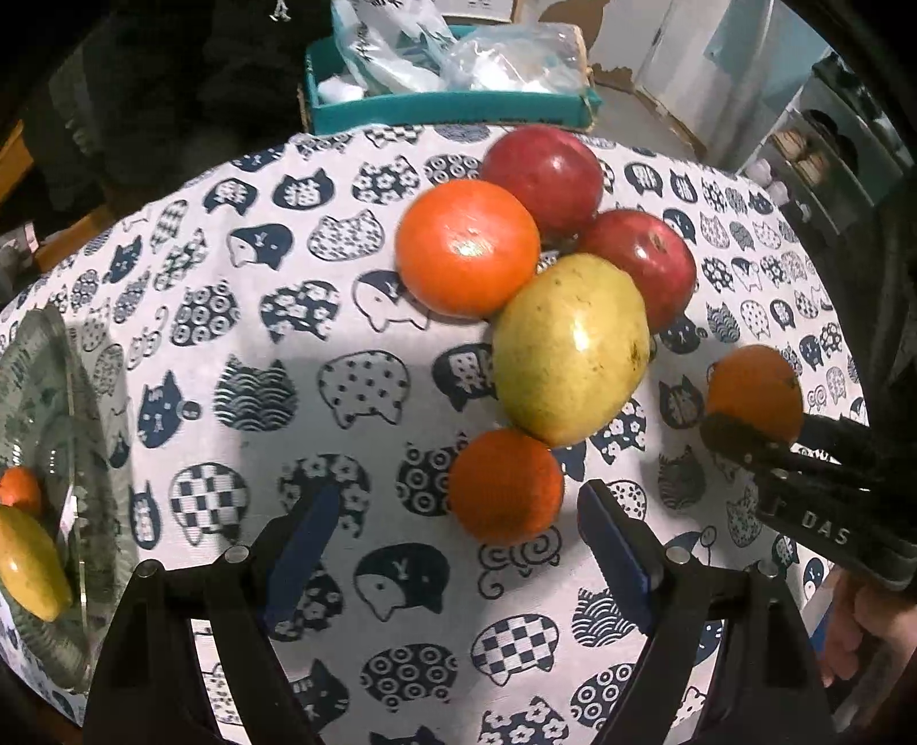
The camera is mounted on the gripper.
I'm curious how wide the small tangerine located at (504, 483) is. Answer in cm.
4.1 cm
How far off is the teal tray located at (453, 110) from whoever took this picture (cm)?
28.6 cm
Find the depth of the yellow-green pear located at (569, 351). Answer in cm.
11.2 cm
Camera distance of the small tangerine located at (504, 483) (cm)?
11.4 cm
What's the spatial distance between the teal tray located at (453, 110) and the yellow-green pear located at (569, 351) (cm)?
33.1 cm
